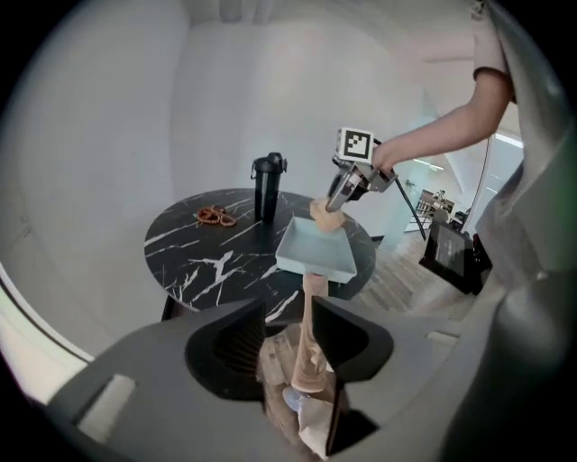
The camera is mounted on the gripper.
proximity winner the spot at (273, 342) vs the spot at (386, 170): The spot at (386, 170).
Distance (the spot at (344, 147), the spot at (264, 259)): 0.284 metres.
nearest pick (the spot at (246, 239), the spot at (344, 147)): The spot at (344, 147).
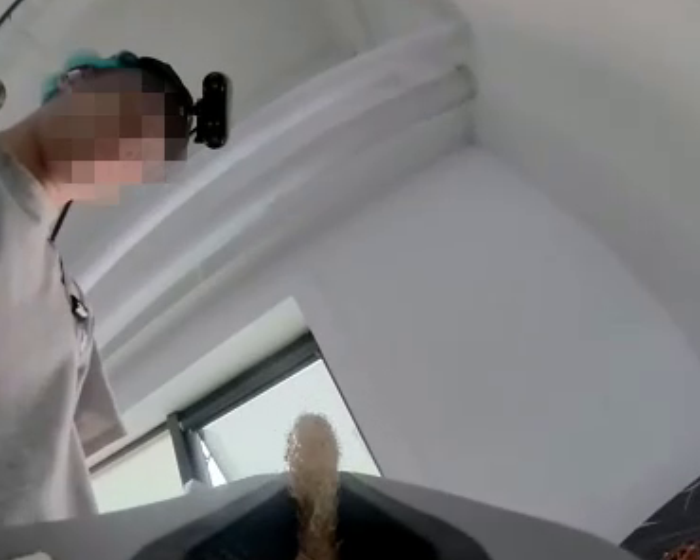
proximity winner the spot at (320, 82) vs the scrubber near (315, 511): The scrubber near (315, 511).
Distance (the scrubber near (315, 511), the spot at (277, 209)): 1.083 metres.
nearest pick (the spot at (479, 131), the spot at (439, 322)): The spot at (439, 322).
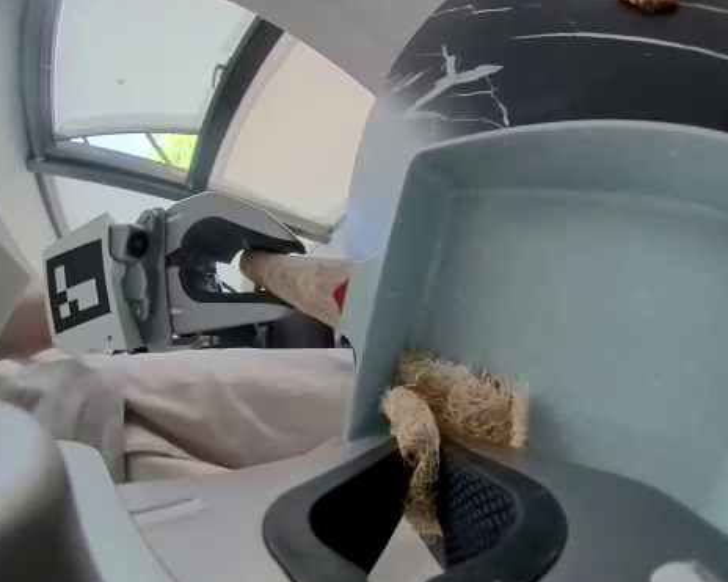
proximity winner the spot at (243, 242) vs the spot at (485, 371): The spot at (485, 371).
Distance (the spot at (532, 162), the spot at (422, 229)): 0.057 metres.
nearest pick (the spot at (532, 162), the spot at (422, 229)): The spot at (532, 162).
